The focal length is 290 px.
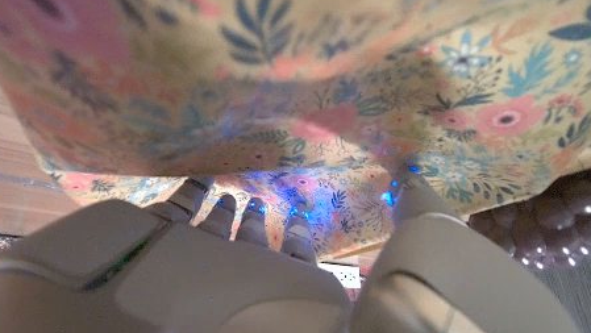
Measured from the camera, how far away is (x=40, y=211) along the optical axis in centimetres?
28.0

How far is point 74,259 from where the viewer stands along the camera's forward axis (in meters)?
0.056

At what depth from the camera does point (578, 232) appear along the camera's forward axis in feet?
0.640

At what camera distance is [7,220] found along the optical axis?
12.10 inches

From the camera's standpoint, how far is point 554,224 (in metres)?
0.198

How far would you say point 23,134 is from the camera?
0.497 feet

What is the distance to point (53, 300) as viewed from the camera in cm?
5.0

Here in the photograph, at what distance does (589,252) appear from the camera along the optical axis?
0.200 metres

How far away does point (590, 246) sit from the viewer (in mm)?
197
